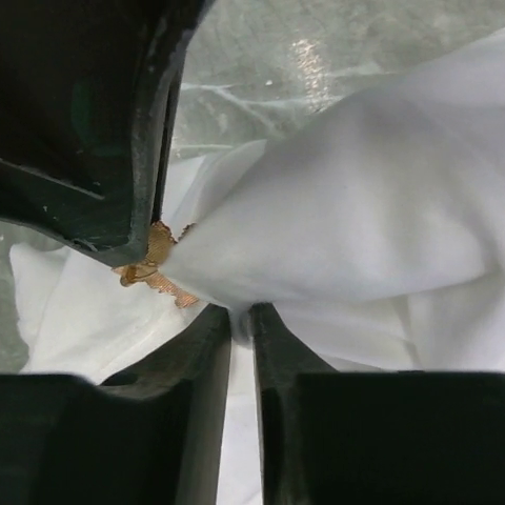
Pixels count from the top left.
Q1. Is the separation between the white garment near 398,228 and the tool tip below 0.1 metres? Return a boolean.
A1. True

